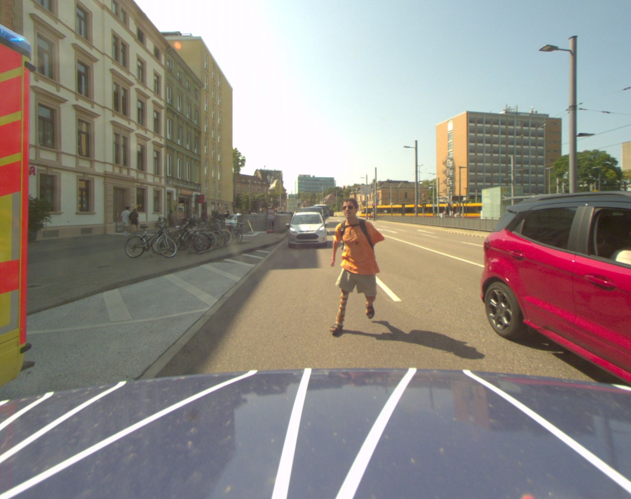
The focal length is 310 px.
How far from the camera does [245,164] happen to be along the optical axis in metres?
68.6

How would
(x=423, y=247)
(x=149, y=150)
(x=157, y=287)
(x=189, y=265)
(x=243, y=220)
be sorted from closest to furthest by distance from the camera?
(x=157, y=287) → (x=189, y=265) → (x=423, y=247) → (x=243, y=220) → (x=149, y=150)

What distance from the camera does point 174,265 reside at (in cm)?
878

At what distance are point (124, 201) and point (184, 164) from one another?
1115 cm

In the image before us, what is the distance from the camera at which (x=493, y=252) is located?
3.85 meters

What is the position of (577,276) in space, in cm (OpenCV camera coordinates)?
(208, 20, 257)

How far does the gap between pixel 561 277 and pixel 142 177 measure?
27168mm

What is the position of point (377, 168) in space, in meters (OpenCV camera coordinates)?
(10.30, -13.98, 51.97)

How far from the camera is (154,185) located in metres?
25.2

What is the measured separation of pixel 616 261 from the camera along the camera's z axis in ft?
8.44

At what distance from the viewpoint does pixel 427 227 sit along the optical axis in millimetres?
28981

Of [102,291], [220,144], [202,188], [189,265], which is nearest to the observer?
[102,291]

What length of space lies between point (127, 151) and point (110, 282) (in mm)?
19062

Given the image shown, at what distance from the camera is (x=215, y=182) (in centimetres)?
4212

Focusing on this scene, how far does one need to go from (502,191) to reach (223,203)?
122 feet

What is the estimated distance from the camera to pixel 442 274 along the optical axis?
7.91 m

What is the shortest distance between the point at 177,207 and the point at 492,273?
3128cm

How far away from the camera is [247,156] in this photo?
227 feet

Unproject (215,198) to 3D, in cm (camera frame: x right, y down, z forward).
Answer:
(-1405, -717, 4172)

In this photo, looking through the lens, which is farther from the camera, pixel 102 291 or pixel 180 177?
pixel 180 177

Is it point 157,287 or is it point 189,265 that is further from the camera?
point 189,265

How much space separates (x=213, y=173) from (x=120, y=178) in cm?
2093

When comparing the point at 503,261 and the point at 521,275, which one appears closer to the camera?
the point at 521,275
